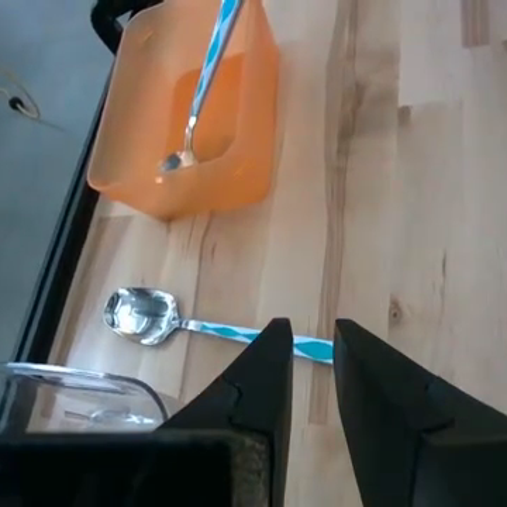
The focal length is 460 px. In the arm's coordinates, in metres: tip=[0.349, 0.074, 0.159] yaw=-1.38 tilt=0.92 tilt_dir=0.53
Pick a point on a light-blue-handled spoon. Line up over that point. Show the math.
Light-blue-handled spoon: at (144, 318)
Going straight down, the gripper lands at: (416, 428)
Gap right in the image ≈ -0.172 m
Gap up in the image ≈ 0.081 m
Image right, in the arm's axes = (cos(yaw), sin(yaw)) = (cos(-1.38), sin(-1.38)) = (0.190, -0.982)
Image up, in the arm's axes = (-sin(yaw), cos(yaw)) = (0.982, 0.190)
Move = gap right × image right + gap up × image up = -0.172 × (0.190, -0.982) + 0.081 × (0.982, 0.190) = (0.047, 0.184) m
Target = tip + move = (0.349, 0.074) + (0.047, 0.184) = (0.396, 0.258) m
Distance to move = √(0.047² + 0.184²) = 0.190 m
Lined up before moving (within 0.02 m)? 0.190 ≥ 0.02, so no
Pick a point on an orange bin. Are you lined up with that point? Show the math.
Orange bin: at (221, 183)
Going straight down, the gripper lands at: (416, 428)
Gap right in the image ≈ -0.100 m
Gap up in the image ≈ 0.161 m
Image right, in the arm's axes = (cos(yaw), sin(yaw)) = (cos(-1.38), sin(-1.38)) = (0.190, -0.982)
Image up, in the arm's axes = (-sin(yaw), cos(yaw)) = (0.982, 0.190)
Move = gap right × image right + gap up × image up = -0.100 × (0.190, -0.982) + 0.161 × (0.982, 0.190) = (0.139, 0.129) m
Target = tip + move = (0.349, 0.074) + (0.139, 0.129) = (0.488, 0.203) m
Distance to move = √(0.139² + 0.129²) = 0.190 m
Lined up (within 0.02 m)? 0.190 ≥ 0.02, so no
